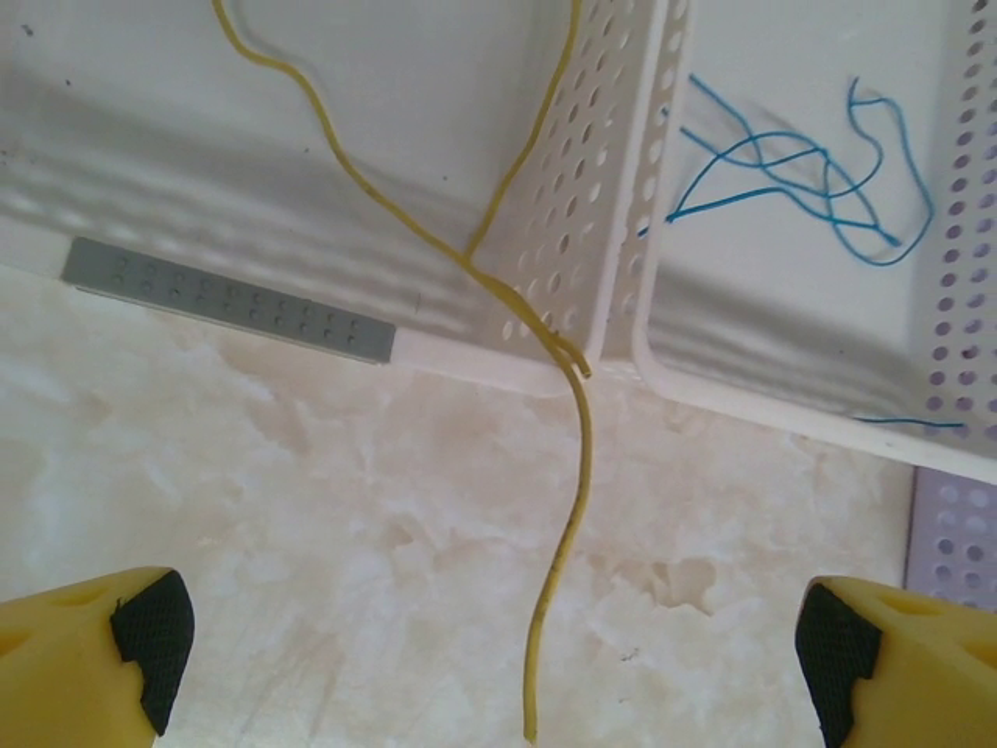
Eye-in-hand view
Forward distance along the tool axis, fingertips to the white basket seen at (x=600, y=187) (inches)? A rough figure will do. 6 inches
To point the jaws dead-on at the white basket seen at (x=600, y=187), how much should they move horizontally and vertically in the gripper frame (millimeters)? right 38 millimeters and up 38 millimeters
